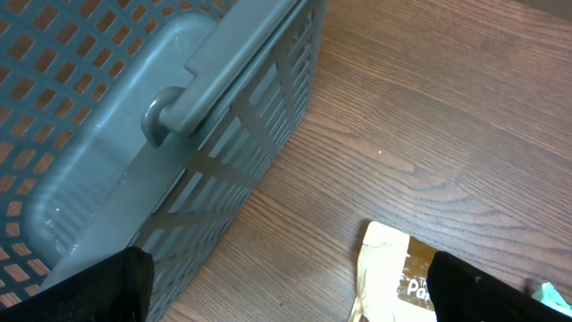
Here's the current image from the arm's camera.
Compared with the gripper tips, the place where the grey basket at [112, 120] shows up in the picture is higher.
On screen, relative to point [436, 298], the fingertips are higher.
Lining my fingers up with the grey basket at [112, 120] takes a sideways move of 23.4 cm left.
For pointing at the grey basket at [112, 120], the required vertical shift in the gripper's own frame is down.
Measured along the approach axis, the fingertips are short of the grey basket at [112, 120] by 30.0 cm.
